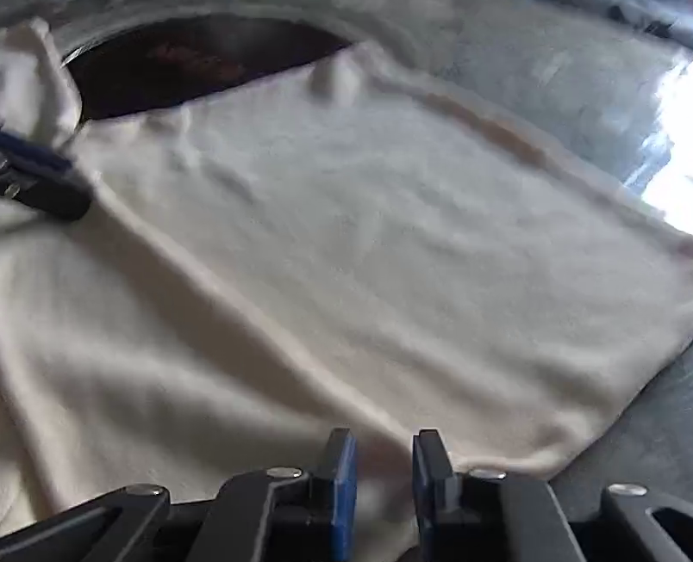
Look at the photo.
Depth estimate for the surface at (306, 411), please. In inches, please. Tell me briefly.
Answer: Roughly 7.7 in.
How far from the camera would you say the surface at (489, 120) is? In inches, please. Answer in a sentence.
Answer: The camera is 14.1 in from the surface at (489, 120).
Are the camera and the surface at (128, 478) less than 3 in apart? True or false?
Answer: False
